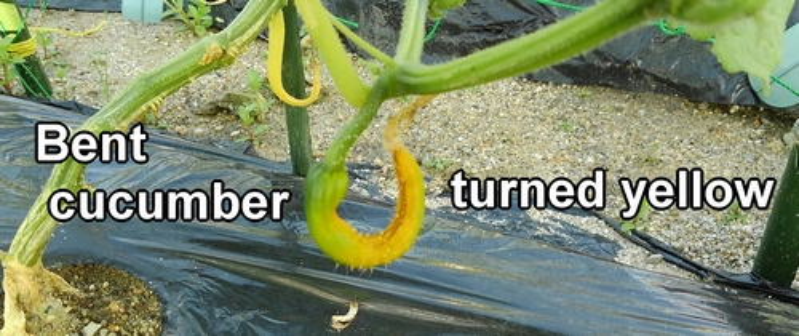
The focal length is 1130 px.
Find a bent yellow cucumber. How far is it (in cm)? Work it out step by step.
Location: (337, 186)
Edge pixels: (341, 263), (422, 96)
Apparent span = √((422 - 341)² + (263 - 96)²) = 186 px
Actual span ≈ 8.2 cm
Distance = focal length × actual span / apparent span = 1130 × 8.2 / 186 = 49.8 cm
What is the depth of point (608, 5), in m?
0.43
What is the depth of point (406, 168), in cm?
50.0
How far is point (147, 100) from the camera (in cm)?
61.1
